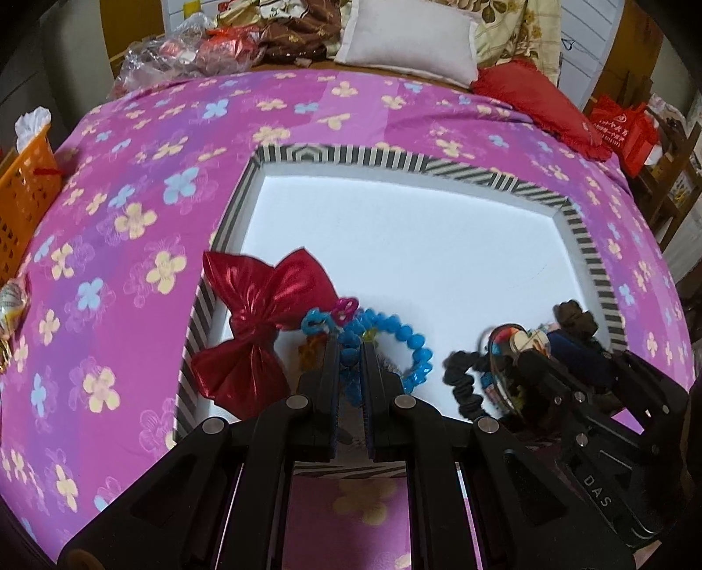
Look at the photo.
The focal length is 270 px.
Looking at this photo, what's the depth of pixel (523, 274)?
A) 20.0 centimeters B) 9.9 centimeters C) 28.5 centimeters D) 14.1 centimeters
A
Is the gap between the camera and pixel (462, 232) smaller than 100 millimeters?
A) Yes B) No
B
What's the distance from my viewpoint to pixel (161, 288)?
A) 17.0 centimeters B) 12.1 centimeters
A
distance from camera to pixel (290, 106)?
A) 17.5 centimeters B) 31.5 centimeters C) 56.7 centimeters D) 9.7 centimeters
B
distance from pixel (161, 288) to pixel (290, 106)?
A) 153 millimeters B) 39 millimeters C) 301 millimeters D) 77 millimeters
C
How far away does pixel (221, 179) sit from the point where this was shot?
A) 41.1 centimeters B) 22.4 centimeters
B
